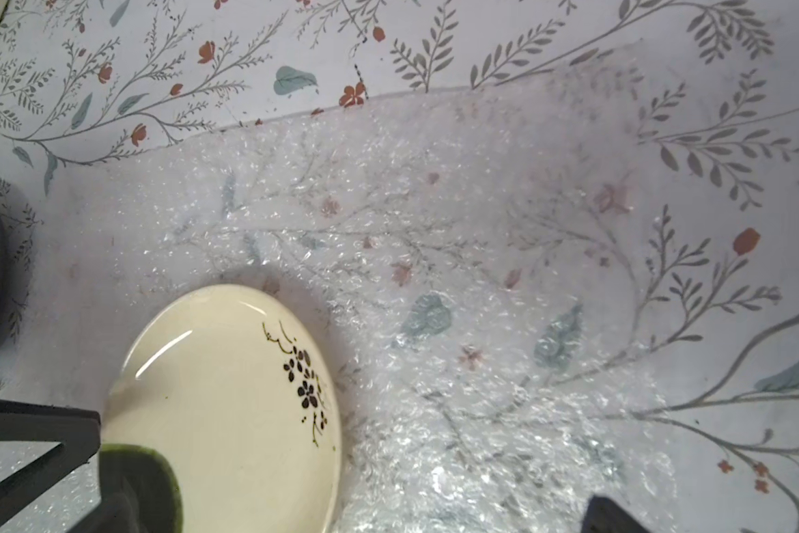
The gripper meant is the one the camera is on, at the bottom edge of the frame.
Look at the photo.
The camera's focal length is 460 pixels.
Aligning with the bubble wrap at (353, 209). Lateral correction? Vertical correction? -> 0.5 centimeters left, 0.2 centimeters up
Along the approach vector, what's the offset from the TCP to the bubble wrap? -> around 17.2 centimeters
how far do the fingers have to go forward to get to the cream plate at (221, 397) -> around 14.0 centimeters
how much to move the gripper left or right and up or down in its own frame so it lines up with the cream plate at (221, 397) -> 8.1 centimeters left, 9.2 centimeters down
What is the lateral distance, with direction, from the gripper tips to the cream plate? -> 8.1 centimeters left
